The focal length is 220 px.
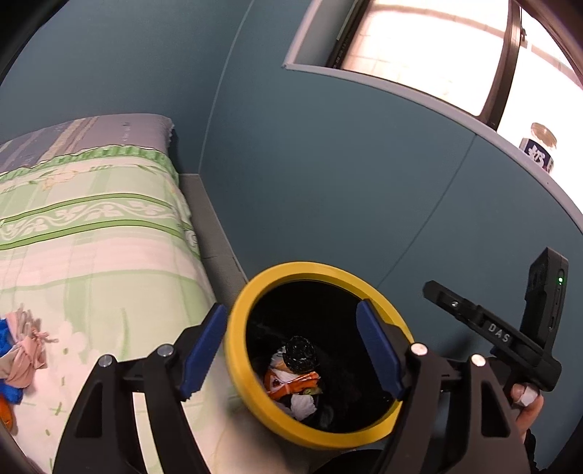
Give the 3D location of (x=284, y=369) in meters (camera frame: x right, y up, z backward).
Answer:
(-0.015, -0.256, -0.420)

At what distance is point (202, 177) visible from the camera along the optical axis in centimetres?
146.9

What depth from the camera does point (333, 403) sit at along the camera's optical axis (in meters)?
0.361

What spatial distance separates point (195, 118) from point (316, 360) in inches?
60.87

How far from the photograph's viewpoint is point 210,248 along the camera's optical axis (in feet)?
3.454

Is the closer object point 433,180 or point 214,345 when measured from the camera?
point 214,345

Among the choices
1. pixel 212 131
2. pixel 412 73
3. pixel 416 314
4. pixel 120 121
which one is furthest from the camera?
pixel 212 131

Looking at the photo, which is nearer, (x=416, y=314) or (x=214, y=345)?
(x=214, y=345)

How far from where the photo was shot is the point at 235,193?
1002 millimetres

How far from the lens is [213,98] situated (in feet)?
3.914

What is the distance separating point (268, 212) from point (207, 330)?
0.708 m

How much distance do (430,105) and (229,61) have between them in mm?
1339

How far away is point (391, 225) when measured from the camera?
410 millimetres

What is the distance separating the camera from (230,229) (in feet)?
3.577

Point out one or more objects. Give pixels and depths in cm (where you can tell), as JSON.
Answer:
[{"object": "jar", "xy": [539, 148]}, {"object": "window sill", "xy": [435, 103]}, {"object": "blue wall", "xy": [328, 183], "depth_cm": 53.5}, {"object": "bed", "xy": [91, 237]}]

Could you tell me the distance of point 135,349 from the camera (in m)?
0.173

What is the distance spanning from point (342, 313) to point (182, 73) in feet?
5.056

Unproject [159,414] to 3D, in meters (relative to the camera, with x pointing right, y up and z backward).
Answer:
(-0.039, -0.050, -0.044)
